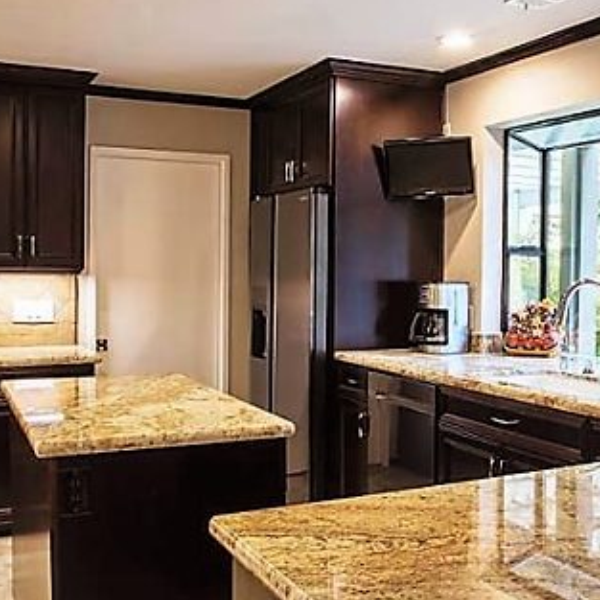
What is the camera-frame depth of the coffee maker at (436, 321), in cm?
469.5
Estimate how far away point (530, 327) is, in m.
4.523
